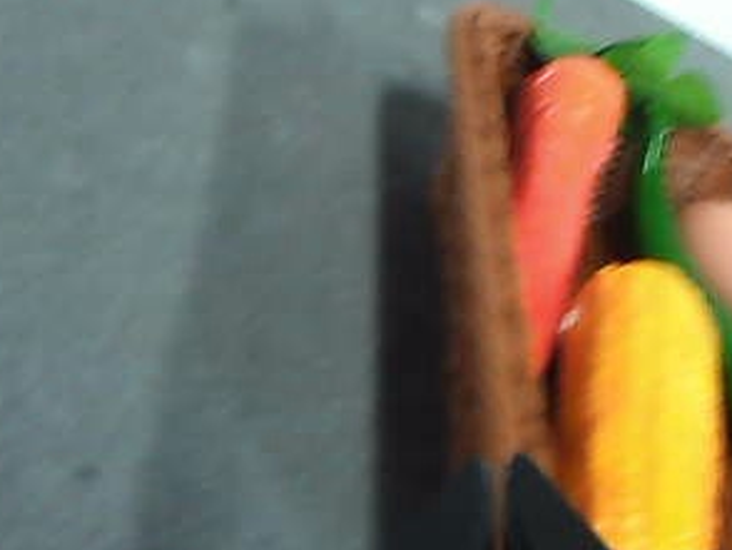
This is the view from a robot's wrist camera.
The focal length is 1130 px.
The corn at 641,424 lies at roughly 11.7 in from the camera.
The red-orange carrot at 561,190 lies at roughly 15.0 in from the camera.
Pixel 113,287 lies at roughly 12.7 in from the camera.
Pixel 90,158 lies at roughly 14.0 in from the camera.
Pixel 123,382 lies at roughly 11.8 in from the camera.
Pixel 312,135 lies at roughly 16.9 in from the camera.
